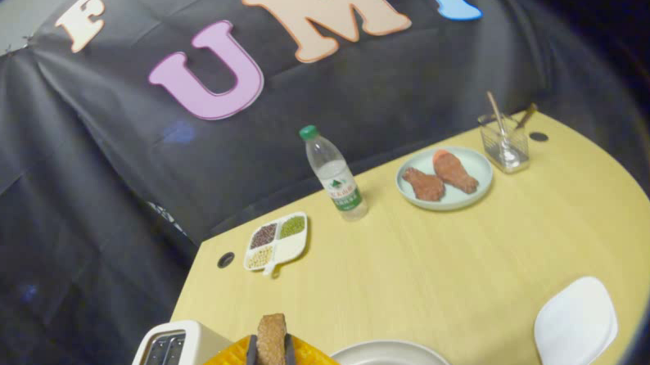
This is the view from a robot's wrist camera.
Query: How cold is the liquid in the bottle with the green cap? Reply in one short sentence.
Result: I can't tell its temperature from a photo.
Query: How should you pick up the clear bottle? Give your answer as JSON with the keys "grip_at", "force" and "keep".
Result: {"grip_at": "around the body", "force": "gentle but firm, so the plastic isn't crushed", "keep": "upright"}
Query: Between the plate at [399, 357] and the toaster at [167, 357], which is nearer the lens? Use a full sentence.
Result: Of the toaster at [167, 357] and the plate at [399, 357], the one in front from the camera's view is the toaster.
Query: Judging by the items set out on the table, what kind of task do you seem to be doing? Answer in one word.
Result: Cooking
